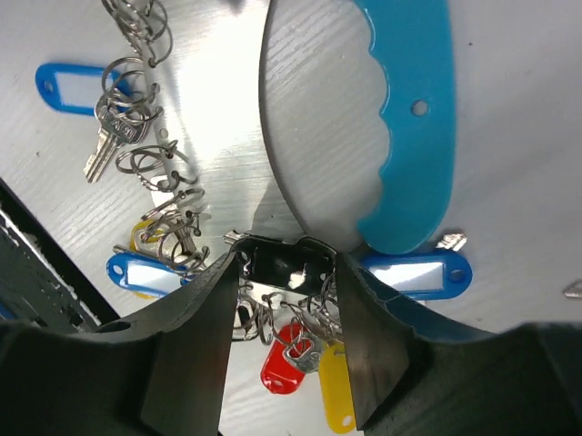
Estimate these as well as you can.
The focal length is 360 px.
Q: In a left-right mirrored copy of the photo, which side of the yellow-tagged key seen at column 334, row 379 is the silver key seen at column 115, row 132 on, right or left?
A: right
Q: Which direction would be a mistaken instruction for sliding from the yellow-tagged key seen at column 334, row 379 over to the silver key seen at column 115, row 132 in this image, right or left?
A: right
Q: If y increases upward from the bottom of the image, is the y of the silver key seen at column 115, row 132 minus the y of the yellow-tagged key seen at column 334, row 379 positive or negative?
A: positive
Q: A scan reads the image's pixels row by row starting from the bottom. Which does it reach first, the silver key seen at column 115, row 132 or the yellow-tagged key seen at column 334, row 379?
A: the yellow-tagged key
